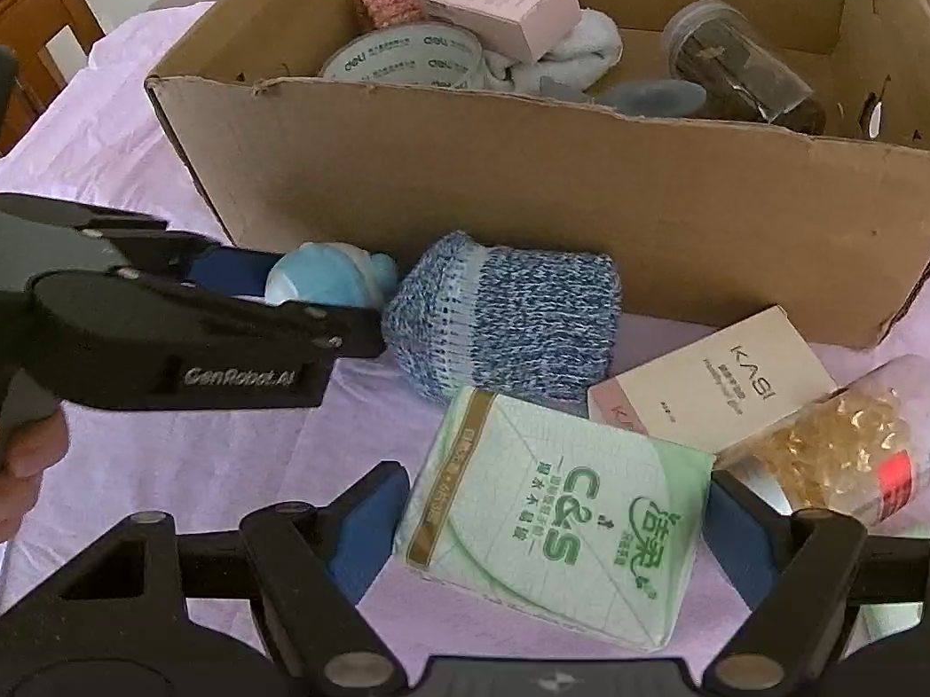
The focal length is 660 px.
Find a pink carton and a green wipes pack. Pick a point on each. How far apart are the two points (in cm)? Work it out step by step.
Pink carton: pixel (516, 8), depth ≈ 27.8 cm
Green wipes pack: pixel (571, 520), depth ≈ 12.8 cm
Gap in the image plane ≈ 18.5 cm
Depth gap = 27.8 − 12.8 = 15.0 cm
Total distance = √(gap in the image plane² + depth gap²) = √(18.5² + 15.0²) = 23.8 cm
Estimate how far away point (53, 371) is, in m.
0.117
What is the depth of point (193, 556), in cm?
8.0
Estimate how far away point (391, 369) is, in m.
0.256
